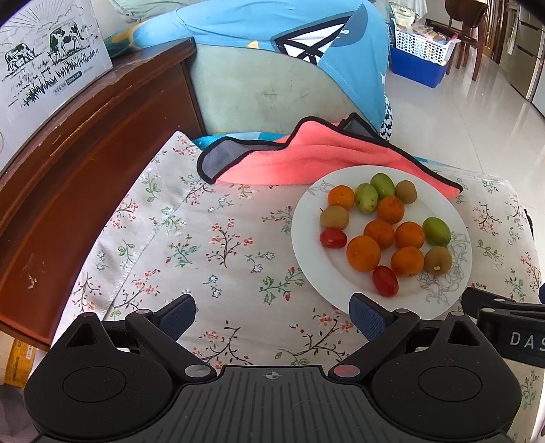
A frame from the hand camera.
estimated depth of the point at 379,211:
25 centimetres.
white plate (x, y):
307,238
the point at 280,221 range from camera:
29 centimetres.
